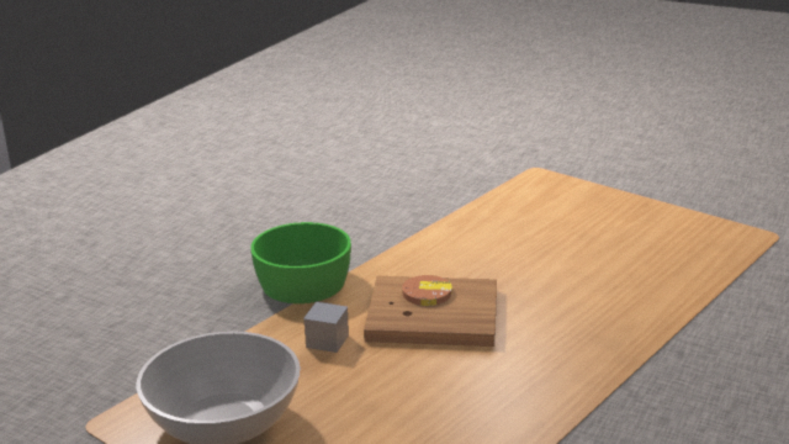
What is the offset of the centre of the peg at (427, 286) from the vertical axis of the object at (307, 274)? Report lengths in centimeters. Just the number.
12.3
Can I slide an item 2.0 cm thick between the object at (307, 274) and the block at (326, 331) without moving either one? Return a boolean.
true
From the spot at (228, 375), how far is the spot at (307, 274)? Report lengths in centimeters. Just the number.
14.0
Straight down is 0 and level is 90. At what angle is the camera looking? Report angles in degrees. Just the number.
64
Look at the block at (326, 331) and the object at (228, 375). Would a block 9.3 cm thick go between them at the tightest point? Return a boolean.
false
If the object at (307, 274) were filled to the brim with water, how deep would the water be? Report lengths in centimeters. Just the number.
3.6
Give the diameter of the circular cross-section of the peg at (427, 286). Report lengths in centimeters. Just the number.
4.4
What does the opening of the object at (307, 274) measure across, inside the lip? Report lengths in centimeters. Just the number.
8.7
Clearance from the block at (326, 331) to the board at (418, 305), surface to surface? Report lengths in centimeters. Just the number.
1.4
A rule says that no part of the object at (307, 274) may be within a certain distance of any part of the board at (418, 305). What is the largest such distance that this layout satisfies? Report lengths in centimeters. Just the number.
2.7
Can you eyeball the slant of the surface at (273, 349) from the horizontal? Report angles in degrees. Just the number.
75
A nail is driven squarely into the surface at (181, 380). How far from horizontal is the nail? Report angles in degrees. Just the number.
36
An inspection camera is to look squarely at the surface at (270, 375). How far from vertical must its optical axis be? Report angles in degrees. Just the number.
55
